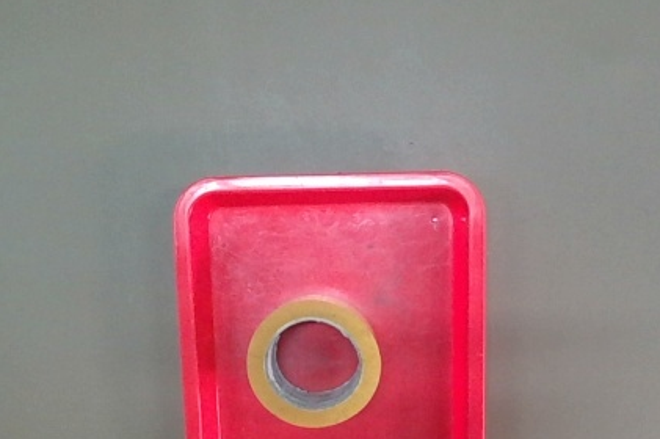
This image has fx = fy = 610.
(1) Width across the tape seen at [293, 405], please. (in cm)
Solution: About 11.3 cm.
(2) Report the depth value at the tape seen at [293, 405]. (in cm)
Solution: About 52.3 cm.
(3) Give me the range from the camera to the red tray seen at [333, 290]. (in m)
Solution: About 0.556 m.
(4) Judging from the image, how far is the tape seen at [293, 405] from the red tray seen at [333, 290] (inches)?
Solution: About 4.3 in.
